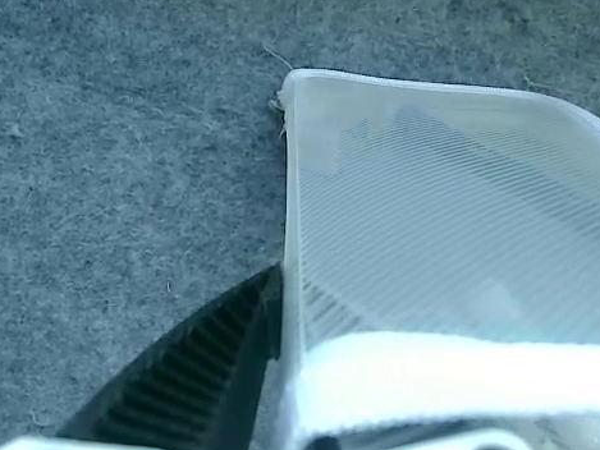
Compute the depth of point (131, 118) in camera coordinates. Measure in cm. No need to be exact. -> 27cm
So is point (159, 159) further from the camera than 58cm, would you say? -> nope
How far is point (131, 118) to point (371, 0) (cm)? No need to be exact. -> 13cm
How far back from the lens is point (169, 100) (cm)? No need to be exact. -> 27cm
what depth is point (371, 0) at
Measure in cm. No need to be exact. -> 27cm
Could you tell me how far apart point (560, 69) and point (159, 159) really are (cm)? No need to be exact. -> 19cm
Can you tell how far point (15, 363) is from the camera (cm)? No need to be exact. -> 27cm
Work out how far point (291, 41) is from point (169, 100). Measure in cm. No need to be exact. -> 6cm
